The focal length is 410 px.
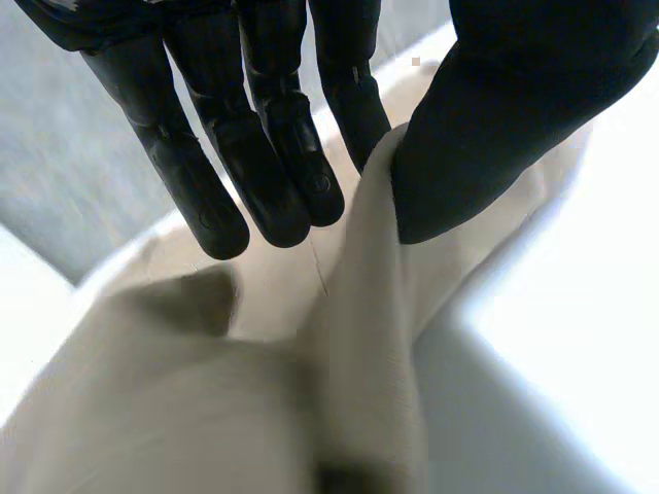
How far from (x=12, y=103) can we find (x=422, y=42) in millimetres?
537

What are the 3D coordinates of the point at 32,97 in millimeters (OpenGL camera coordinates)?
(-352, 181, -473)

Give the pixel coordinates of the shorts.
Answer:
(186,402)

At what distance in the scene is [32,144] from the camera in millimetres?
492

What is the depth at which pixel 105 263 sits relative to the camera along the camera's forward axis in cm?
55.6

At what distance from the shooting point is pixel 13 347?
384 millimetres

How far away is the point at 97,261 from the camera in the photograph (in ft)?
1.861

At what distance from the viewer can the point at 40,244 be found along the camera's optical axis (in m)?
0.535

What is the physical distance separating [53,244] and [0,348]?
20.8 cm

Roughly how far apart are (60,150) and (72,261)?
152mm

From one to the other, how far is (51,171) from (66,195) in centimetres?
3.3

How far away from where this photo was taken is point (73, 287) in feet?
1.771

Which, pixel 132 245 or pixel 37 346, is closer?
pixel 37 346

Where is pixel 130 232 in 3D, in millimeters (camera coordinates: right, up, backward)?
(-283, 26, -569)

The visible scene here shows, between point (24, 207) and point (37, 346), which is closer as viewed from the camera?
point (37, 346)

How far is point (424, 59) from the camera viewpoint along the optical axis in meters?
0.526

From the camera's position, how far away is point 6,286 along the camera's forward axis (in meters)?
0.432
